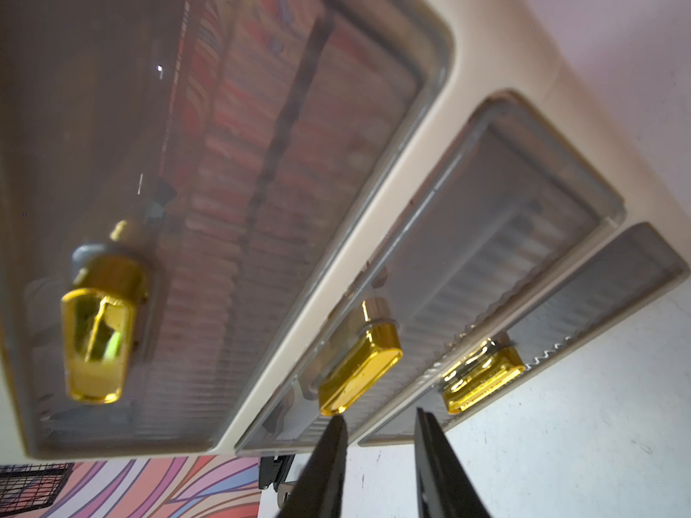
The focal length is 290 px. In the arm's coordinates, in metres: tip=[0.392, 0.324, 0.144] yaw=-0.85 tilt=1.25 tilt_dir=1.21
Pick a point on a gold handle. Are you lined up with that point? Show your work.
Gold handle: pixel (99, 307)
Where the gripper would land if it went straight down: (583, 439)
Offset right in the image ≈ -0.001 m
Offset up in the image ≈ 0.019 m
Image right, in the arm's axes = (cos(yaw), sin(yaw)) = (cos(-0.85), sin(-0.85)) = (0.660, -0.751)
Image up, in the arm's axes = (-sin(yaw), cos(yaw)) = (0.751, 0.660)
Move = offset right × image right + offset up × image up = -0.001 × (0.660, -0.751) + 0.019 × (0.751, 0.660) = (0.014, 0.013) m
Goal = tip + move = (0.392, 0.324) + (0.014, 0.013) = (0.406, 0.337) m
Distance to move = √(0.014² + 0.013²) = 0.019 m
Lined up (within 0.02 m)? 0.019 < 0.02, so yes
